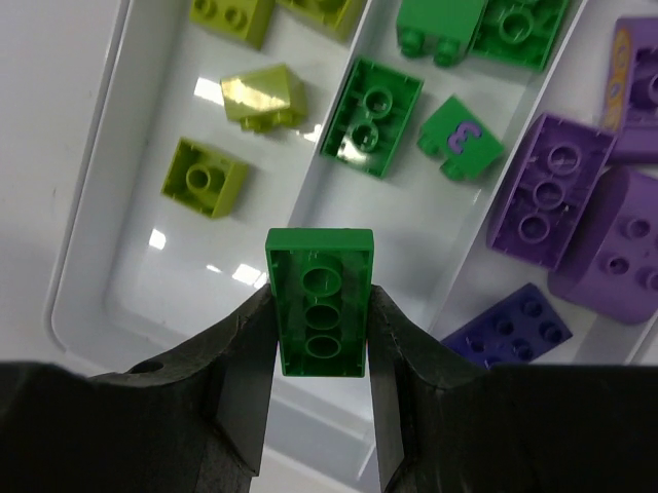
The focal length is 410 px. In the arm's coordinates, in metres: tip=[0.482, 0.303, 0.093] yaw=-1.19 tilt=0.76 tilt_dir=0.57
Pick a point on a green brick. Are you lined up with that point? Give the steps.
Green brick: at (321, 267)
Going straight down, the gripper lands at: (322, 294)
Gap right in the image: about 0.005 m
Gap up in the image: about 0.014 m
Image right, in the arm's axes = (cos(yaw), sin(yaw)) = (cos(-1.19), sin(-1.19)) = (0.372, -0.928)
Image up, in the arm's axes = (-sin(yaw), cos(yaw)) = (0.928, 0.372)
Move = gap right * image right + gap up * image up = 0.005 * (0.372, -0.928) + 0.014 * (0.928, 0.372) = (0.015, 0.001) m
Goal = tip + move = (0.482, 0.303) + (0.015, 0.001) = (0.497, 0.304) m
Length of the move = sqrt(0.015^2 + 0.001^2) = 0.015 m
Lined up (within 0.02 m)? 0.015 < 0.02, so yes
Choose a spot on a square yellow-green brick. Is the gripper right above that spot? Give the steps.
Square yellow-green brick: at (265, 98)
Going straight down, the gripper lands at: (322, 294)
Gap right in the image: about -0.034 m
Gap up in the image: about 0.078 m
Image right, in the arm's axes = (cos(yaw), sin(yaw)) = (cos(-1.19), sin(-1.19)) = (0.372, -0.928)
Image up, in the arm's axes = (-sin(yaw), cos(yaw)) = (0.928, 0.372)
Move = gap right * image right + gap up * image up = -0.034 * (0.372, -0.928) + 0.078 * (0.928, 0.372) = (0.060, 0.061) m
Goal = tip + move = (0.482, 0.303) + (0.060, 0.061) = (0.542, 0.364) m
Length of the move = sqrt(0.060^2 + 0.061^2) = 0.086 m
Lined up (within 0.02 m)? 0.086 >= 0.02, so no
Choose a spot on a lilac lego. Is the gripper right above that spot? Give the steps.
Lilac lego: at (560, 158)
Going straight down, the gripper lands at: (322, 294)
Gap right in the image: about 0.095 m
Gap up in the image: about 0.052 m
Image right, in the arm's axes = (cos(yaw), sin(yaw)) = (cos(-1.19), sin(-1.19)) = (0.372, -0.928)
Image up, in the arm's axes = (-sin(yaw), cos(yaw)) = (0.928, 0.372)
Move = gap right * image right + gap up * image up = 0.095 * (0.372, -0.928) + 0.052 * (0.928, 0.372) = (0.084, -0.069) m
Goal = tip + move = (0.482, 0.303) + (0.084, -0.069) = (0.566, 0.234) m
Length of the move = sqrt(0.084^2 + (-0.069)^2) = 0.109 m
Lined up (within 0.02 m)? 0.109 >= 0.02, so no
